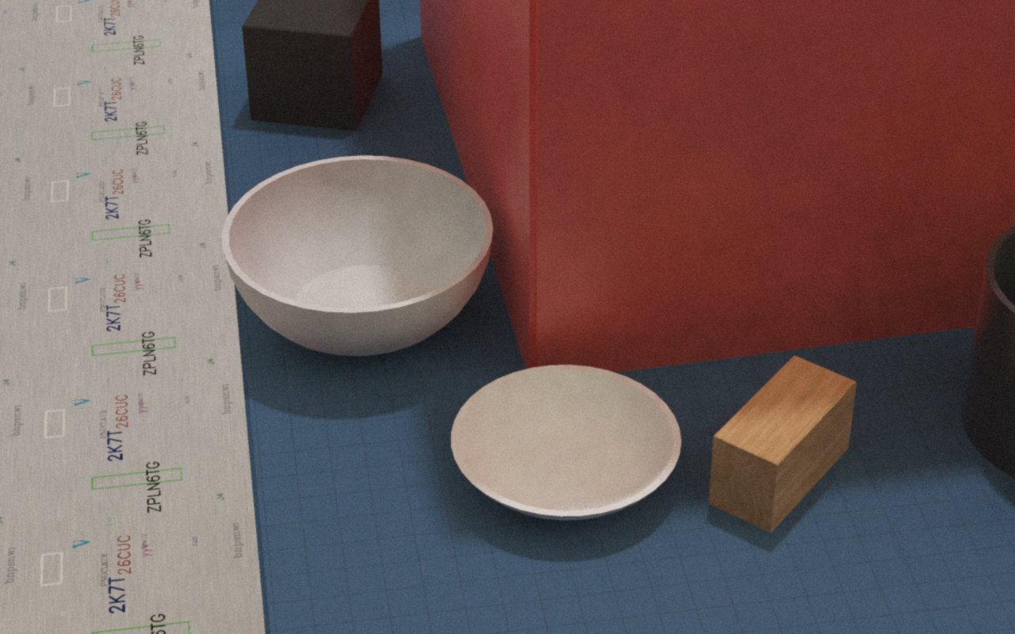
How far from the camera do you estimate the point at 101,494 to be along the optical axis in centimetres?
192.2

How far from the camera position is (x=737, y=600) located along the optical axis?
79.1 cm

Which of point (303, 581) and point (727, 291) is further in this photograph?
point (727, 291)

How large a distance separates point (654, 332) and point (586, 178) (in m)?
0.088

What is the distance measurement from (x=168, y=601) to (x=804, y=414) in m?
1.094

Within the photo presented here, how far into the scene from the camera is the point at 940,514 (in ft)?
2.713

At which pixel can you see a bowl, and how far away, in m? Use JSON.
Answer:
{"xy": [565, 441], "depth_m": 0.856}

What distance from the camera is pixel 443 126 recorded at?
1052 mm

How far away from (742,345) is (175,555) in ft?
3.454

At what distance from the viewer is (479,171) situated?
0.967 metres

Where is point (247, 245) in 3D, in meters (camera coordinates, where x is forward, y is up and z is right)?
(0.922, 0.031, -0.113)

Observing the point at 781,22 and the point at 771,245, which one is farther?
the point at 771,245

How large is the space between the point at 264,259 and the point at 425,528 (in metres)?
0.170

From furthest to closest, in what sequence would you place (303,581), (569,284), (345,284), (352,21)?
1. (352,21)
2. (345,284)
3. (569,284)
4. (303,581)

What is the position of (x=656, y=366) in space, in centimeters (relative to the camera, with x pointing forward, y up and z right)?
(90.0, -2.1, 6.3)

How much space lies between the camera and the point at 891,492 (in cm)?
83.7

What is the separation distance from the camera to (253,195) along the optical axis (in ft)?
3.030

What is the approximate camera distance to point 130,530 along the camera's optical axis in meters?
1.885
